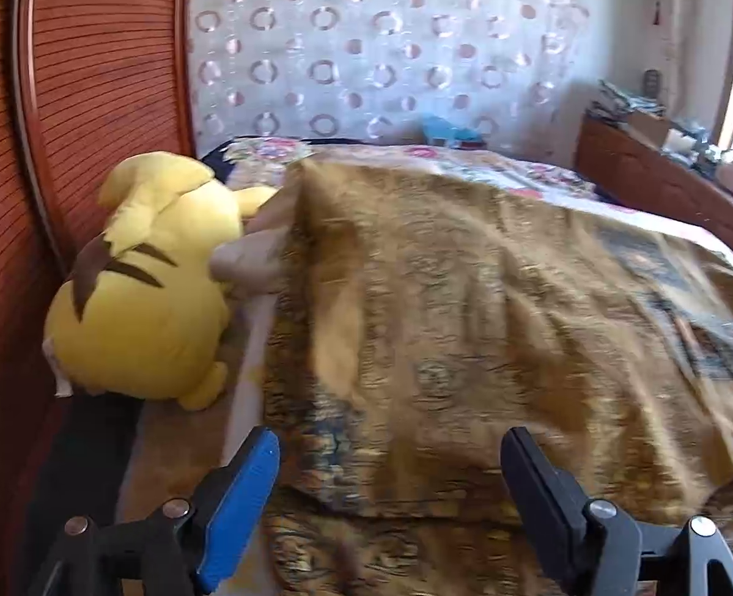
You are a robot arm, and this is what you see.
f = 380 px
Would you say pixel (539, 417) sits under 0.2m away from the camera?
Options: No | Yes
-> Yes
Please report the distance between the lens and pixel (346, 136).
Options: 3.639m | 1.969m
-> 1.969m
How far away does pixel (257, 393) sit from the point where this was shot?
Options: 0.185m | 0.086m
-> 0.185m
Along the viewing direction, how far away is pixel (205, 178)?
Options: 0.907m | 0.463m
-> 0.463m
